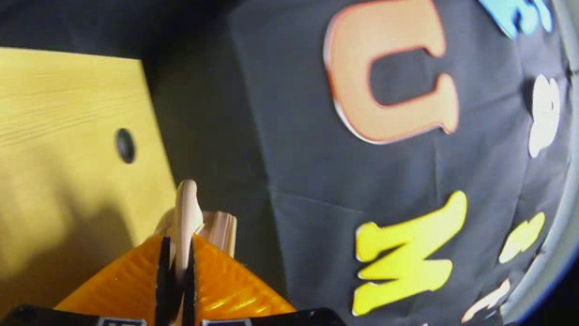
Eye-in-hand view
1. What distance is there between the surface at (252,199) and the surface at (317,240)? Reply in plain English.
The real-world distance between the surface at (252,199) and the surface at (317,240) is approximately 17.3cm.
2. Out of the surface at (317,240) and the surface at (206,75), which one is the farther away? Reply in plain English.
Of the two, the surface at (317,240) and the surface at (206,75), the farther is the surface at (317,240).
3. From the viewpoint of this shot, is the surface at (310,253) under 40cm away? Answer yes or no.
No
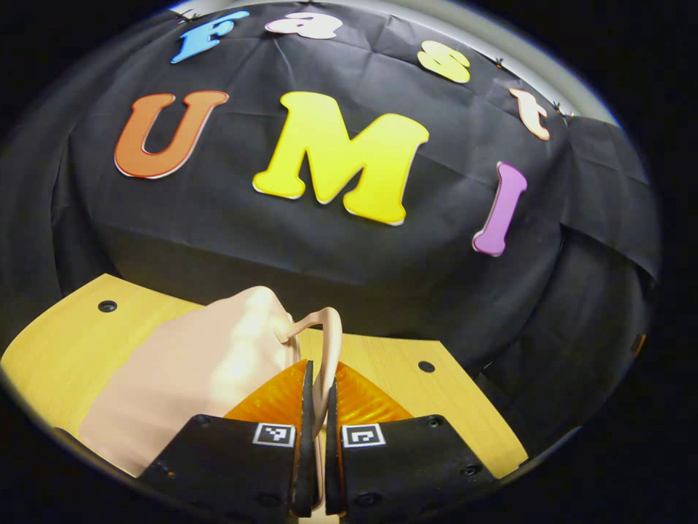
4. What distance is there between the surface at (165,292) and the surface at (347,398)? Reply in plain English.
The real-world distance between the surface at (165,292) and the surface at (347,398) is approximately 58.1cm.
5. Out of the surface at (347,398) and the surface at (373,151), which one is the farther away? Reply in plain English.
Of the two, the surface at (347,398) and the surface at (373,151), the farther is the surface at (373,151).
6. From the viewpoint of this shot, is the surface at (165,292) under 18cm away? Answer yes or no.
No
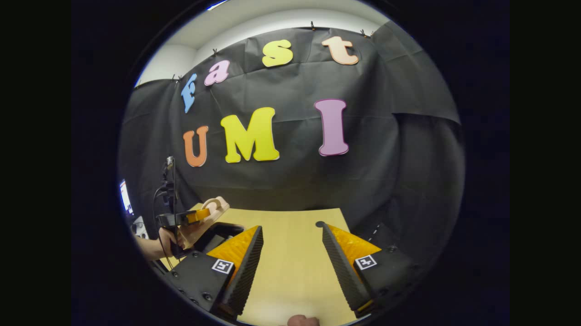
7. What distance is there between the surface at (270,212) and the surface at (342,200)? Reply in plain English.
The real-world distance between the surface at (270,212) and the surface at (342,200) is approximately 46.1cm.
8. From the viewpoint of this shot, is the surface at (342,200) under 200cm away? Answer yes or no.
Yes
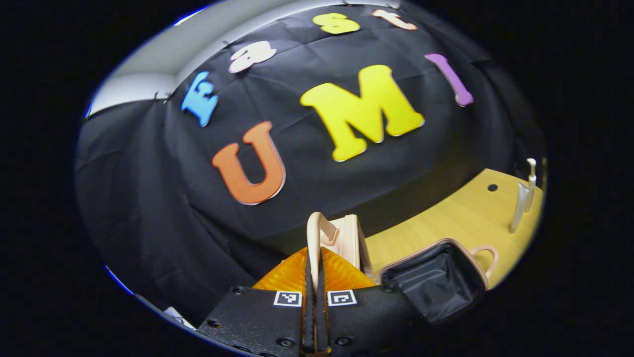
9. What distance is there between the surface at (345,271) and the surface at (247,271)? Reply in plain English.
The real-world distance between the surface at (345,271) and the surface at (247,271) is approximately 68.9cm.
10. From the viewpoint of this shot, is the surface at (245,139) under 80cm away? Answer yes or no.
Yes
